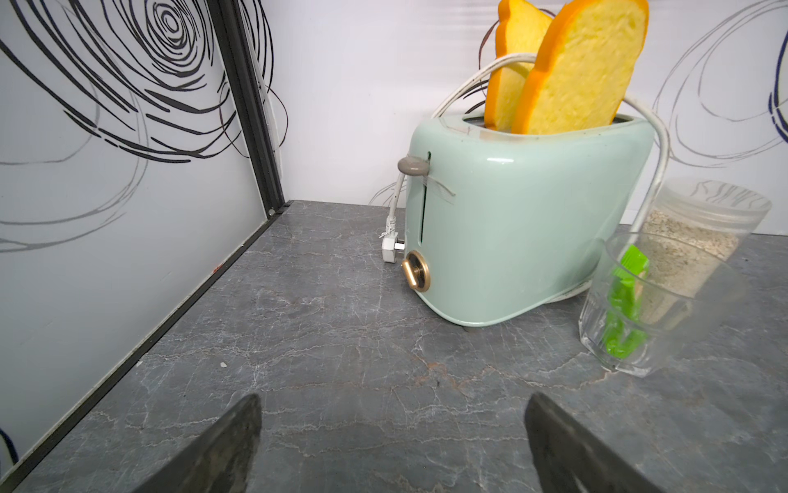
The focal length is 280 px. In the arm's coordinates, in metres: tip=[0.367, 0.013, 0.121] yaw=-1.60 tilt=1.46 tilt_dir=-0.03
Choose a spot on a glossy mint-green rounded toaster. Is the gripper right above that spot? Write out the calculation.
Glossy mint-green rounded toaster: at (533, 213)
Where the gripper would land: below the picture
Error right in the picture: about 0.105 m
Error up in the picture: about 0.131 m
Picture right, in the arm's axes = (cos(yaw), sin(yaw)) = (cos(-1.60), sin(-1.60)) = (-0.029, -1.000)
Picture up, in the arm's axes = (-sin(yaw), cos(yaw)) = (1.000, -0.029)
Move = error right * picture right + error up * picture up = 0.105 * (-0.029, -1.000) + 0.131 * (1.000, -0.029) = (0.128, -0.109) m
New position = tip + move = (0.367, 0.013) + (0.128, -0.109) = (0.495, -0.096) m
Length of the move = sqrt(0.128^2 + (-0.109)^2) = 0.168 m
Lined up (within 0.02 m)? 0.168 >= 0.02, so no
